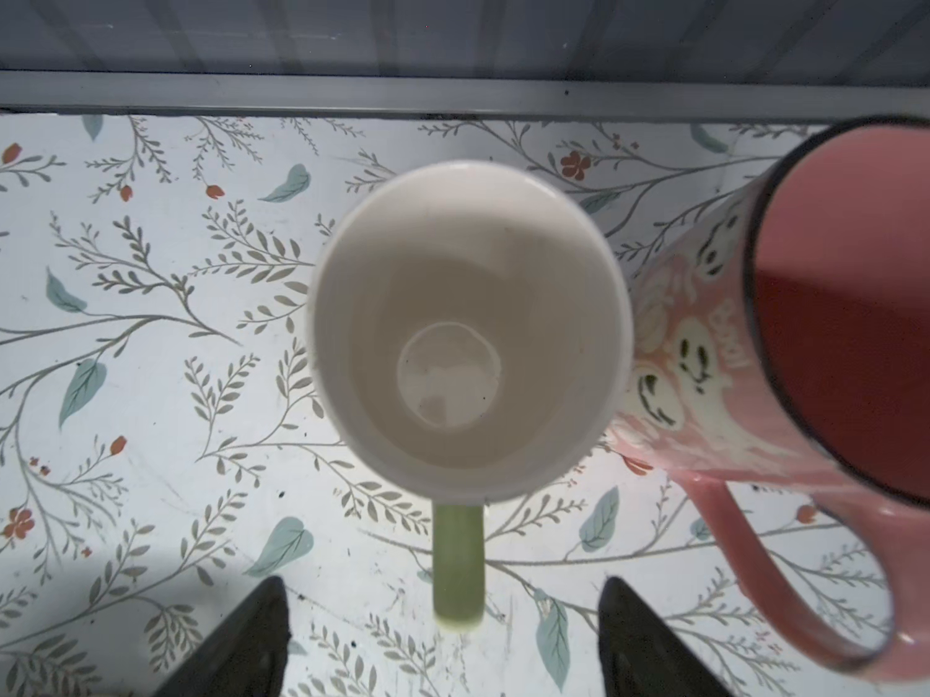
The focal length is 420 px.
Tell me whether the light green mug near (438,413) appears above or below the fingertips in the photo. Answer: above
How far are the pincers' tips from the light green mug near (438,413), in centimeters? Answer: 10
